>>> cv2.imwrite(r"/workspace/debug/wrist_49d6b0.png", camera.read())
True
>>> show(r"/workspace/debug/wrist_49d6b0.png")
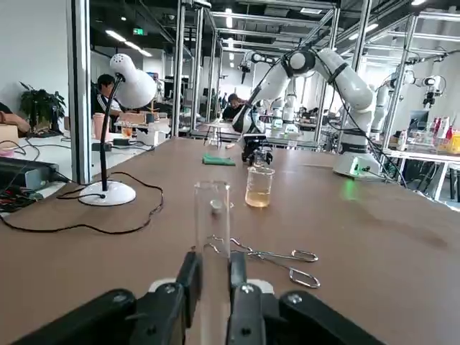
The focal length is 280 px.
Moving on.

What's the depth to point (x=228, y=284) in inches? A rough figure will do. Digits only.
5
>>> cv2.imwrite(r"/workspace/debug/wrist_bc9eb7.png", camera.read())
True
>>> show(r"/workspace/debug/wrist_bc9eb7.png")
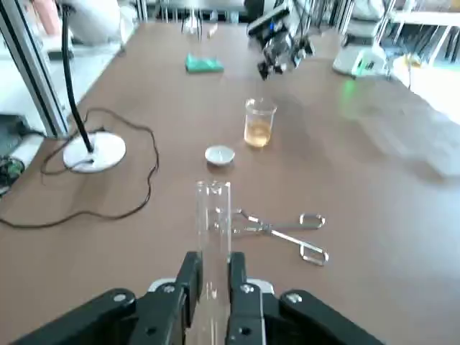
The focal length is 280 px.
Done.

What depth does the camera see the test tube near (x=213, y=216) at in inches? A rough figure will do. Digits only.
5
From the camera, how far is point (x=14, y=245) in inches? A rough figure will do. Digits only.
18
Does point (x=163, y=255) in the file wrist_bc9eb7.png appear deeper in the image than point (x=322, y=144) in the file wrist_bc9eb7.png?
No.
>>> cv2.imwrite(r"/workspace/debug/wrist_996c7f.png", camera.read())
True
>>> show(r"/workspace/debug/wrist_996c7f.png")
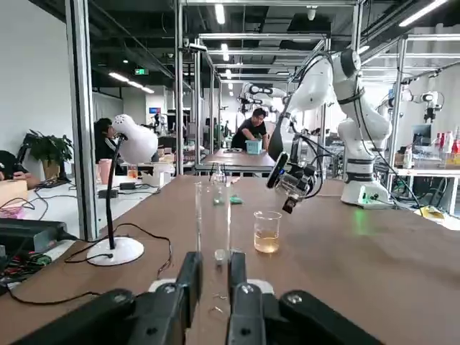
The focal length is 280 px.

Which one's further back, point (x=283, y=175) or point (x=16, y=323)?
point (x=283, y=175)
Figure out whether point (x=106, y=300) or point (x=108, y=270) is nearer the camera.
point (x=106, y=300)
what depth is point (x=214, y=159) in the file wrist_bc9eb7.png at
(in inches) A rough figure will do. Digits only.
25
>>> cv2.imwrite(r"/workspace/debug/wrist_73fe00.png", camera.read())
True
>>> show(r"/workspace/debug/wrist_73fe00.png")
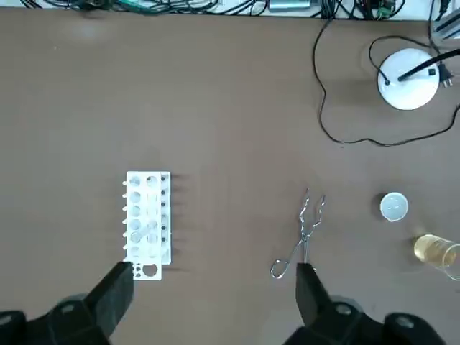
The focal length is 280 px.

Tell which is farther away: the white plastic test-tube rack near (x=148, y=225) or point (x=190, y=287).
point (x=190, y=287)
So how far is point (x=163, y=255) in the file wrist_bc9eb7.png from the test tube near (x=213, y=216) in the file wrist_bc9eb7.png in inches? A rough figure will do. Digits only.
14
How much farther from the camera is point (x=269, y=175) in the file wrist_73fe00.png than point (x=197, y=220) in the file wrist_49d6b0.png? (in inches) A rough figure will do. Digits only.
20
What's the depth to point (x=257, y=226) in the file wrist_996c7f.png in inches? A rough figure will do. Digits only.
30
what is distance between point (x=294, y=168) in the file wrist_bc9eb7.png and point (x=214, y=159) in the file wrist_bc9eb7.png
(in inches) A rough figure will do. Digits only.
8
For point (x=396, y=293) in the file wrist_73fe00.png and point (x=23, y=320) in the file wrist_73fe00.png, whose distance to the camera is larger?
point (x=396, y=293) in the file wrist_73fe00.png
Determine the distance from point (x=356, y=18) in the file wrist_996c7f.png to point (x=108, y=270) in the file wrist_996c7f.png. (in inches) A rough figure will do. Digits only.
79
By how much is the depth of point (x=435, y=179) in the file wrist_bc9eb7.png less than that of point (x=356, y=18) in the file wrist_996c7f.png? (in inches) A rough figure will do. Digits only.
44
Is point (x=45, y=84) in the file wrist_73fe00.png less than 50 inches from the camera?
Yes.
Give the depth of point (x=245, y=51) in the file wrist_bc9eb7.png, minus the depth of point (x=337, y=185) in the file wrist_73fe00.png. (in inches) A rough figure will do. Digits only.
25
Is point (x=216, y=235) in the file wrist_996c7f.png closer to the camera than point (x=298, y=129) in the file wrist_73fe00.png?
Yes.
